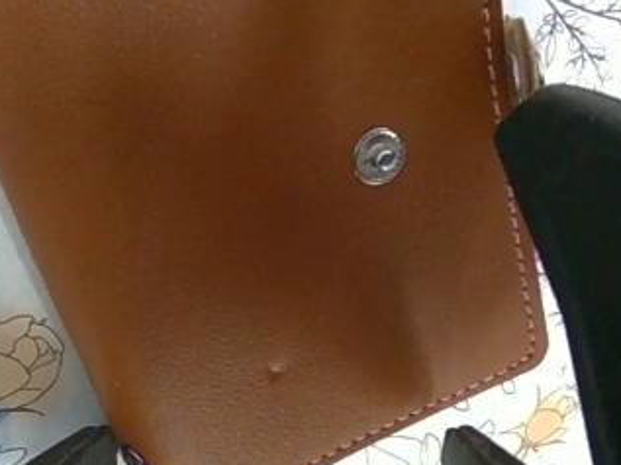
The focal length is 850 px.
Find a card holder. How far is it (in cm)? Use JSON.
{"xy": [218, 18], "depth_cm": 11.6}
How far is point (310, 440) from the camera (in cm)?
15.0
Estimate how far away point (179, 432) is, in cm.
14.1
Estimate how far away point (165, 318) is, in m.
0.131
